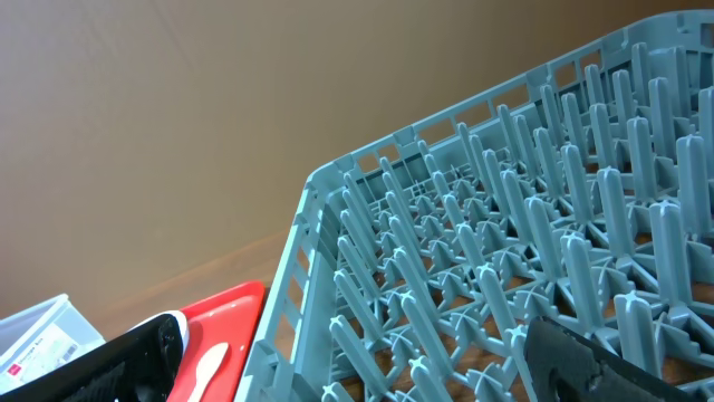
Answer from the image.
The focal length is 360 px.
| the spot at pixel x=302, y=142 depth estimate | 24 inches |
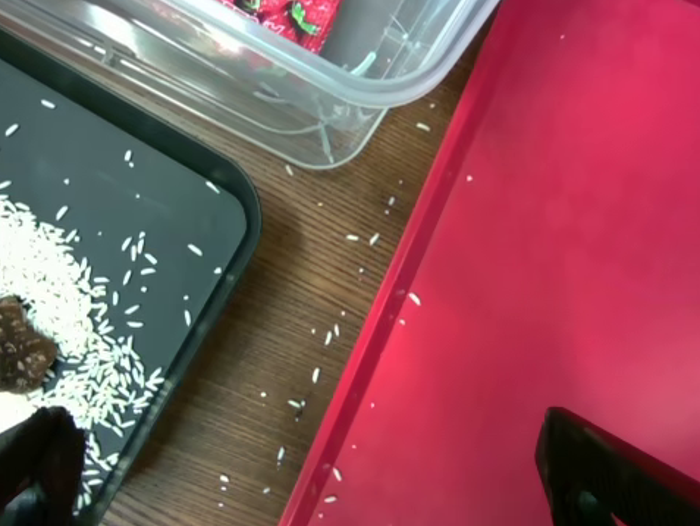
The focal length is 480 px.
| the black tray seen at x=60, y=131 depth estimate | 8 inches |
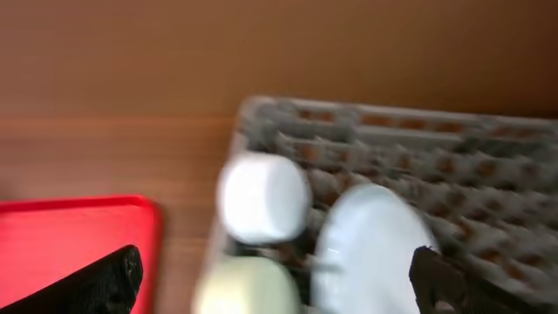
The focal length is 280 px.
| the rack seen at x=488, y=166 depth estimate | 17 inches |
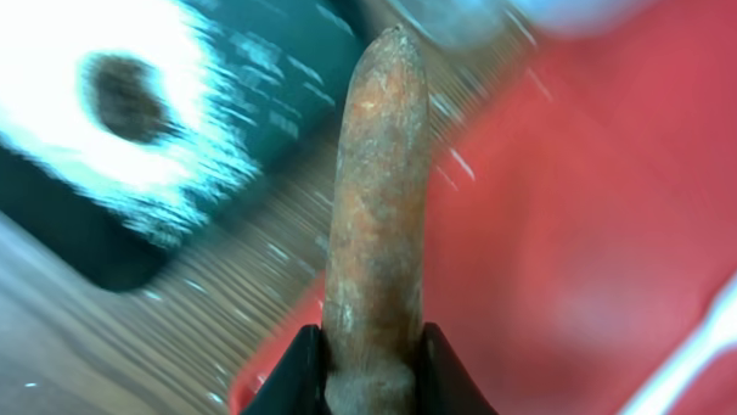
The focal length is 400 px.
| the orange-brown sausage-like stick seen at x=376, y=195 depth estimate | 3 inches |
